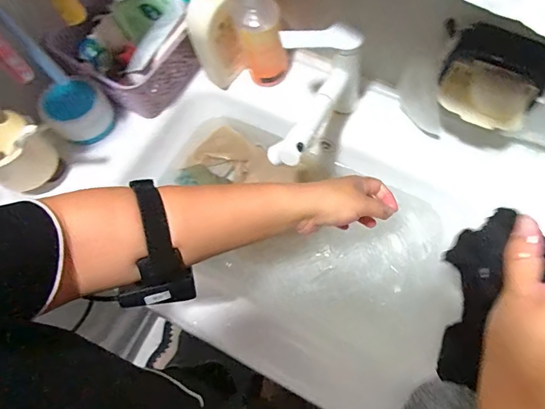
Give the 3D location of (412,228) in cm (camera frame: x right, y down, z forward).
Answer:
(23.1, 4.1, 65.0)

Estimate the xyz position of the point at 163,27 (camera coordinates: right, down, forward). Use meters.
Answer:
(-0.163, -0.268, 0.624)

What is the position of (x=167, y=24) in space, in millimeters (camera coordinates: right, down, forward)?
(-158, -274, 628)

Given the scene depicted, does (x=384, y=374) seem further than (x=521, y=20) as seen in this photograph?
Yes

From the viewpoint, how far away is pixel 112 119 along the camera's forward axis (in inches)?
26.27

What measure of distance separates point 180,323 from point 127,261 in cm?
20.9

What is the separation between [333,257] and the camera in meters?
0.66

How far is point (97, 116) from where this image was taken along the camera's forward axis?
653 millimetres

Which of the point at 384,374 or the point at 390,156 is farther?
the point at 390,156

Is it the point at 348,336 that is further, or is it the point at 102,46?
the point at 102,46

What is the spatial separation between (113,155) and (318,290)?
38.8cm

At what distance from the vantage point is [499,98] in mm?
501

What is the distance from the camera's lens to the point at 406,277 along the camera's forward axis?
63.0 centimetres

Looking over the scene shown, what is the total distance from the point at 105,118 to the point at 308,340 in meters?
0.45

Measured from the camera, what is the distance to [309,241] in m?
0.68

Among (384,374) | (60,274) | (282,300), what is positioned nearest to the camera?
(60,274)

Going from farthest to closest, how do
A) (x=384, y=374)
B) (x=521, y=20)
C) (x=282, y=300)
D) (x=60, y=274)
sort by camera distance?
1. (x=282, y=300)
2. (x=384, y=374)
3. (x=60, y=274)
4. (x=521, y=20)

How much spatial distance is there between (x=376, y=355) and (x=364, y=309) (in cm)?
7.5

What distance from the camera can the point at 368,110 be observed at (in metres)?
0.66

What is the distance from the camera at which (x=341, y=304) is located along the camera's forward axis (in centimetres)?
61.7

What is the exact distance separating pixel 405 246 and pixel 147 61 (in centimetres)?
48.7

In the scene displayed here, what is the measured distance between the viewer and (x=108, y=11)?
0.65 meters

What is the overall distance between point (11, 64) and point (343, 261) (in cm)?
50.4
